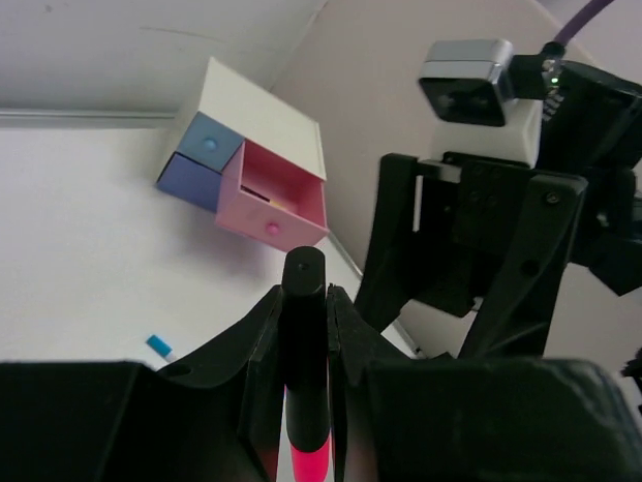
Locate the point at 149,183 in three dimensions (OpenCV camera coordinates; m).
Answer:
(-0.272, -0.091, 0.642)

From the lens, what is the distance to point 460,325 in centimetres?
87.0

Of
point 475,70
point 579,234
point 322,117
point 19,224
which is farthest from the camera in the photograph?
point 322,117

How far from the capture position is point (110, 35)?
605mm

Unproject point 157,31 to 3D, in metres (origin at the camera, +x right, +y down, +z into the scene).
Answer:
(-0.264, -0.339, 0.653)

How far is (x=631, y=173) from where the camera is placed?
0.261 meters

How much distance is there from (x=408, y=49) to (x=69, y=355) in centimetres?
75.1

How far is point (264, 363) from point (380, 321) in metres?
0.175

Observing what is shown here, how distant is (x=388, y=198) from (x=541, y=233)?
8.6 cm

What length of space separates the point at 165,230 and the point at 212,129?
165 mm

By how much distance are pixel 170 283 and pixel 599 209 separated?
0.498 metres

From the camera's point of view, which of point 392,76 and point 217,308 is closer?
point 217,308

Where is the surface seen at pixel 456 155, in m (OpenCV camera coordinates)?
(0.079, -0.050, 0.235)

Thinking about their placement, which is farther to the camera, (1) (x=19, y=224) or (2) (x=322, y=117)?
(2) (x=322, y=117)

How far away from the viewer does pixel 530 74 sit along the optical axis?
19.2 centimetres

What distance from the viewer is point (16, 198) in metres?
0.493

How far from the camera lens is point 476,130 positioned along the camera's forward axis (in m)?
0.222

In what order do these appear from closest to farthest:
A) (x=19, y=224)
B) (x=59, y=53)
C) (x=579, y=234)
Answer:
1. (x=579, y=234)
2. (x=19, y=224)
3. (x=59, y=53)

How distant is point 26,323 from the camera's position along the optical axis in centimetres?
42.3

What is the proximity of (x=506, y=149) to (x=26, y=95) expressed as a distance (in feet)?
2.220

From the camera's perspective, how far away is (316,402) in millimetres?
135

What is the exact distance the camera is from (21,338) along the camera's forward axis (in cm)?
41.1

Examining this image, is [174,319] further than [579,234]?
Yes
